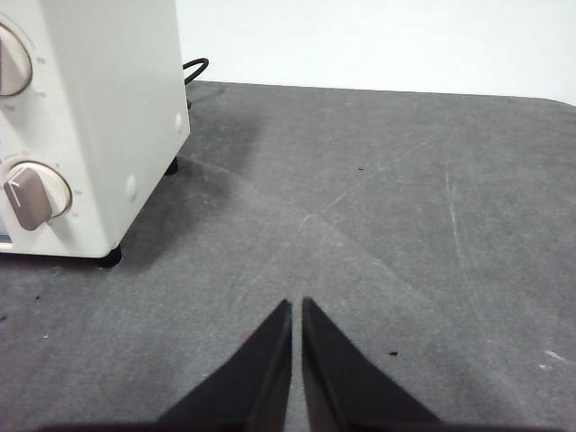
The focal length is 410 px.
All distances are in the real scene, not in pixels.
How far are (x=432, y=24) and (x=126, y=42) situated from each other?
0.511m

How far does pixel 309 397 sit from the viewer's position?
106 mm

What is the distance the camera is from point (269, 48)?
65.2 cm

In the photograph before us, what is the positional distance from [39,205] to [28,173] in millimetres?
19

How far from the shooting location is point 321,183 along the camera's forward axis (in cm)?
41.6

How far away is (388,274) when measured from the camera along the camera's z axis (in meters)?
0.305

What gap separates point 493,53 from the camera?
0.637 m

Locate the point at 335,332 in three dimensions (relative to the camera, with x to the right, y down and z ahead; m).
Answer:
(0.011, 0.028, 0.098)

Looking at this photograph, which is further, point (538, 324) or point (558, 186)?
point (558, 186)

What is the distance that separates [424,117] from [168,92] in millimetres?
381

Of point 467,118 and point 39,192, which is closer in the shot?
point 39,192

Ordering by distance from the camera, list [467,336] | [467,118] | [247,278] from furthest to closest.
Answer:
[467,118] → [247,278] → [467,336]

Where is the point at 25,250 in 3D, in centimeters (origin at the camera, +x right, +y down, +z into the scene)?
(-17.0, 2.3, 26.9)

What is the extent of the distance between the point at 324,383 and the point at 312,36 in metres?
0.641

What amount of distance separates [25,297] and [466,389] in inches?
11.03

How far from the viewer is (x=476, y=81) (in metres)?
0.665

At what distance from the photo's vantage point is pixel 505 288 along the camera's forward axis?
296 mm

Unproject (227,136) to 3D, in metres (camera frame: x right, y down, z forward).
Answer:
(-0.075, -0.098, 0.503)

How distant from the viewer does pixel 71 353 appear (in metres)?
0.240

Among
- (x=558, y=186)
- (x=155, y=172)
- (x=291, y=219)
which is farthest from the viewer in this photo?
(x=558, y=186)

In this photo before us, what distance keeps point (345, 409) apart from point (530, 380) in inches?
8.63

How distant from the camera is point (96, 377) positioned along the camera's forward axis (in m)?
0.228

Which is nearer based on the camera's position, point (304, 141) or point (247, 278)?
point (247, 278)
